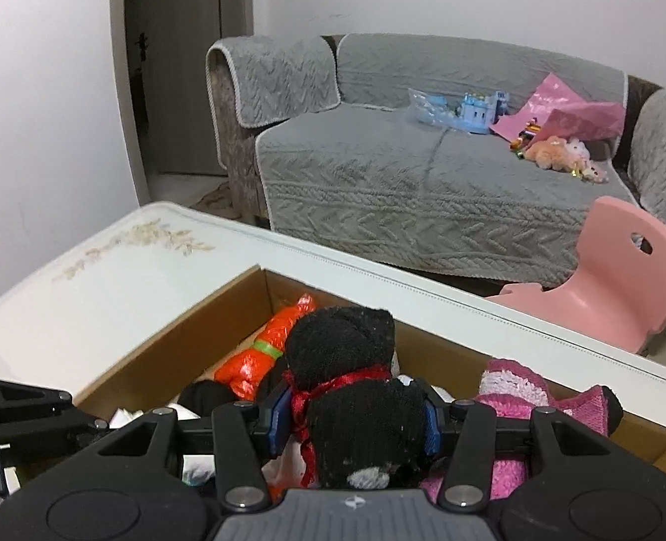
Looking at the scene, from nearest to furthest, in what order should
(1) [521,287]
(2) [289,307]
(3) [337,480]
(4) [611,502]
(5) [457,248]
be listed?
(4) [611,502] → (3) [337,480] → (2) [289,307] → (1) [521,287] → (5) [457,248]

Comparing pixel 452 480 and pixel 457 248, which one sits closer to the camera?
pixel 452 480

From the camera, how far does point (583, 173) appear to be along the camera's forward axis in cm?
79.6

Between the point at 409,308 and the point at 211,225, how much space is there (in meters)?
0.272

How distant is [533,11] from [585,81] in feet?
1.161

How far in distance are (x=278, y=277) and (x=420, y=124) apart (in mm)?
1065

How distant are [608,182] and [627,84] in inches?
20.21

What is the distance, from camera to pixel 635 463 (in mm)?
48

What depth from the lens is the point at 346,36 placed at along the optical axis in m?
1.385

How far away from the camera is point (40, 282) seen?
370 millimetres

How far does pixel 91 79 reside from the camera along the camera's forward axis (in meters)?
1.026

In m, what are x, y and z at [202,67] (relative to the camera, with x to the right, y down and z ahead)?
(-0.737, -1.141, 1.755)

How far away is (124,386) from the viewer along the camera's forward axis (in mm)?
184

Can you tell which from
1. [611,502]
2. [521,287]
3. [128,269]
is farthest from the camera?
[521,287]

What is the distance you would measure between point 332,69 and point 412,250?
893mm

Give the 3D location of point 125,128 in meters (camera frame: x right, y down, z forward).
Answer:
(-0.835, -0.585, 1.238)

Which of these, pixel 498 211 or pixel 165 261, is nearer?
pixel 165 261

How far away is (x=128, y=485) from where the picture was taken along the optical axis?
0.051 meters

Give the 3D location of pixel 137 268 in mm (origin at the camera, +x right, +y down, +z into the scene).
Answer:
(-221, -6, 377)

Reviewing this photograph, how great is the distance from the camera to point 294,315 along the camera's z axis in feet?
0.783

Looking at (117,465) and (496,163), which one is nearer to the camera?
(117,465)

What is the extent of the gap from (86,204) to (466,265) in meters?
1.372

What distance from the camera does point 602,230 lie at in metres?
0.573
